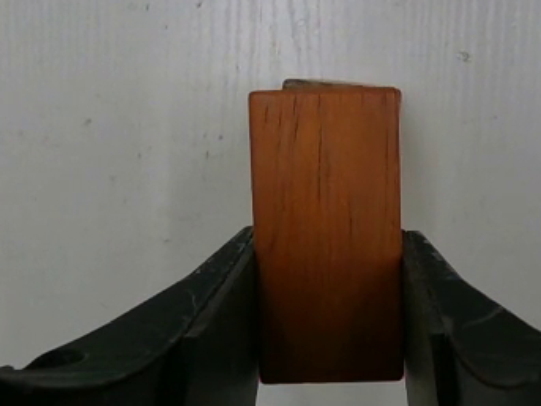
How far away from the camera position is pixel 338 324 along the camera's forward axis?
0.13 meters

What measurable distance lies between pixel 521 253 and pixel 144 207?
0.13 m

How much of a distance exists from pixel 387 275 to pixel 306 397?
4.69 inches

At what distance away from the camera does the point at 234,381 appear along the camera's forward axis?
11.2cm

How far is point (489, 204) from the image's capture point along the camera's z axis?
204mm

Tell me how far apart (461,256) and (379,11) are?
8.8 cm

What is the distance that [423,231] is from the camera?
0.688 ft

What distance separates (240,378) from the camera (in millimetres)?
117

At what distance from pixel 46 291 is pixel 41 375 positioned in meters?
0.18

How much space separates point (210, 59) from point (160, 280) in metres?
0.08

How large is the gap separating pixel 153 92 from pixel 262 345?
116mm

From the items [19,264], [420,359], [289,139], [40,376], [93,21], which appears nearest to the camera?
[40,376]

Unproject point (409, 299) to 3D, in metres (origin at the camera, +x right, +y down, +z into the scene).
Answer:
(0.026, 0.018, 0.114)

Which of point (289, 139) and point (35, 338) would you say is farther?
point (35, 338)

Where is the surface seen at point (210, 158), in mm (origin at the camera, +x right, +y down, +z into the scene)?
(-20, -15, 218)

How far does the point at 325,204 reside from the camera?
0.12 metres

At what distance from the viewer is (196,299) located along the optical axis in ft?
0.34

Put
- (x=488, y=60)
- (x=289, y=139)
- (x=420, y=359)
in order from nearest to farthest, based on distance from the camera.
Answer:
(x=420, y=359) → (x=289, y=139) → (x=488, y=60)

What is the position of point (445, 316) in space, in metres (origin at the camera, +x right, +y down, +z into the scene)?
(0.026, 0.017, 0.088)

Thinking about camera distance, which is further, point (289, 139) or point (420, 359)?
point (289, 139)

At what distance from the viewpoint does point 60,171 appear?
0.23 m

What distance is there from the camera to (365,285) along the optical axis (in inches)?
4.91

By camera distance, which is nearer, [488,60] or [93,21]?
[488,60]
